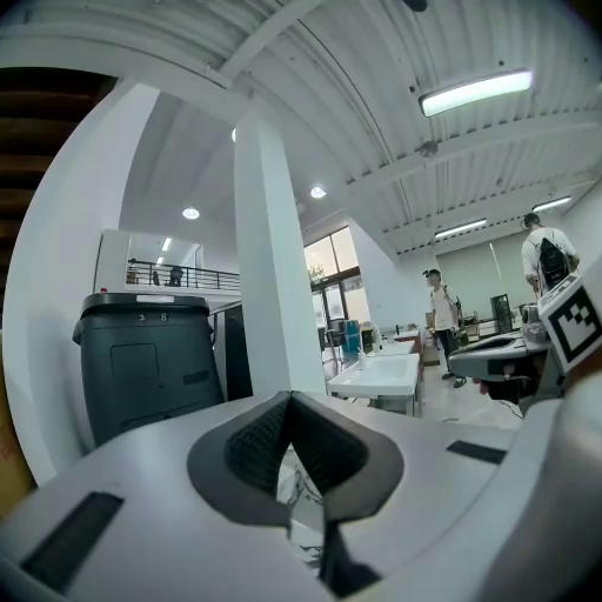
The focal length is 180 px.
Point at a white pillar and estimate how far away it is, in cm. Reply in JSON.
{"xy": [275, 287], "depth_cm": 62.7}
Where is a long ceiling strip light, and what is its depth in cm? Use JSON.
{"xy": [442, 233], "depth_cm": 283.0}
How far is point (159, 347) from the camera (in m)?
0.563
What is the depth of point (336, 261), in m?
5.805
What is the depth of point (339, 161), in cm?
167.6
